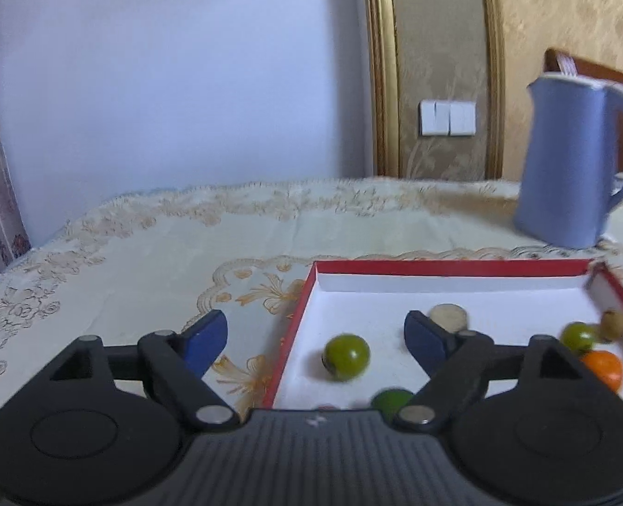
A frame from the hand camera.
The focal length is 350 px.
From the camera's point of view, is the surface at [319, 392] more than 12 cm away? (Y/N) Y
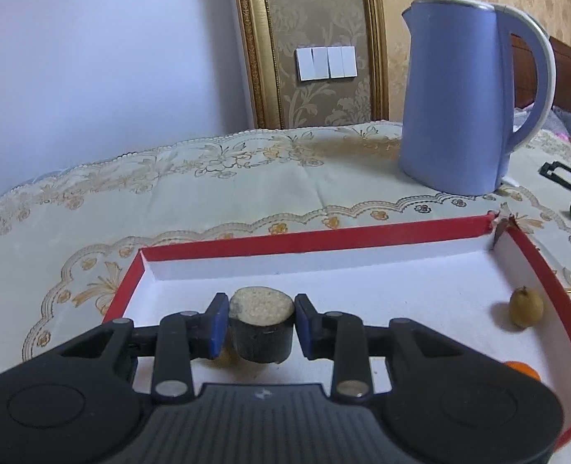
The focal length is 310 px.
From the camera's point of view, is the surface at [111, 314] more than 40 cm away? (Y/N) N
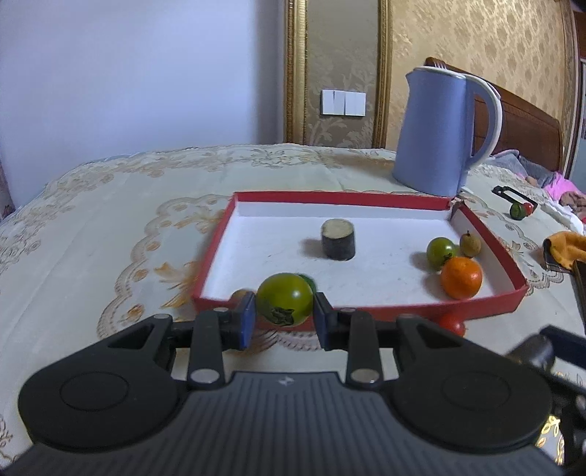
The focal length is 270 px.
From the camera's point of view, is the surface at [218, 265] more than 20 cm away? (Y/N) Y
